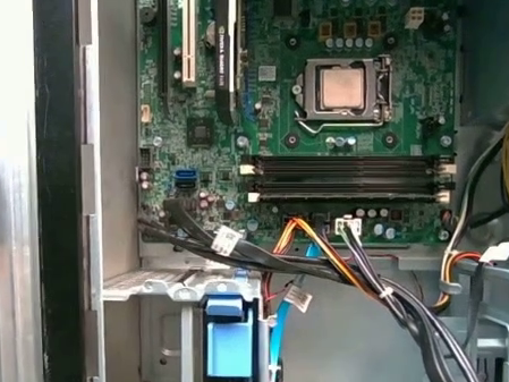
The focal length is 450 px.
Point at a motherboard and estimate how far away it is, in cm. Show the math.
Location: (299, 93)
Endpoints: (141, 108), (455, 110)
Size in the image = sqrt((455 - 141)**2 + (110 - 108)**2) = 314 px
True size ~ 24.2 cm
Distance = focal length * true size / size in the image = 450 * 24.2 / 314 = 34.7 cm
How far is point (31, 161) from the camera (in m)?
0.37
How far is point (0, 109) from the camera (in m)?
0.37
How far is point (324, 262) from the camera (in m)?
0.31
